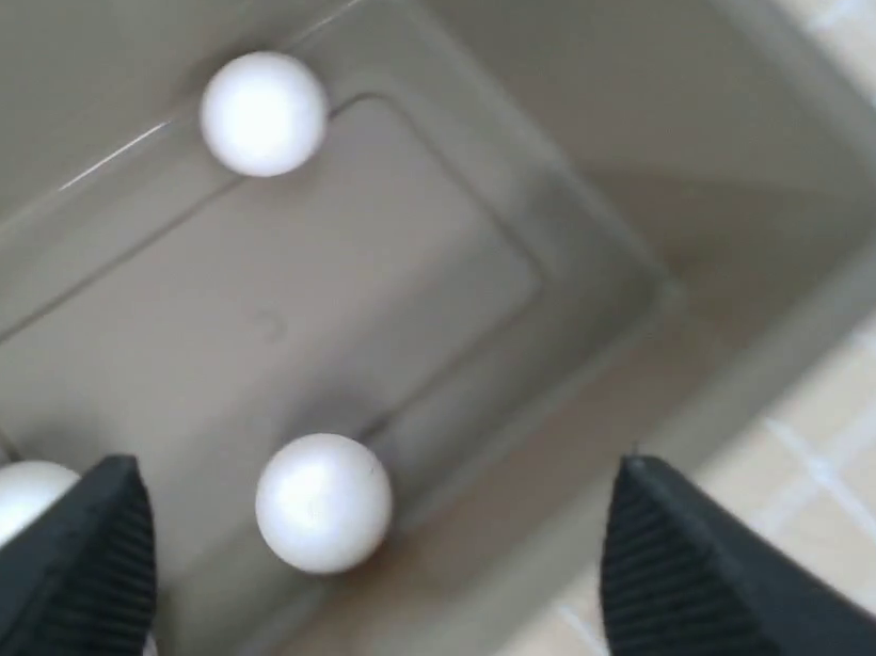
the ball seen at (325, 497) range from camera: 277 millimetres
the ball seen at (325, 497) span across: 41 millimetres
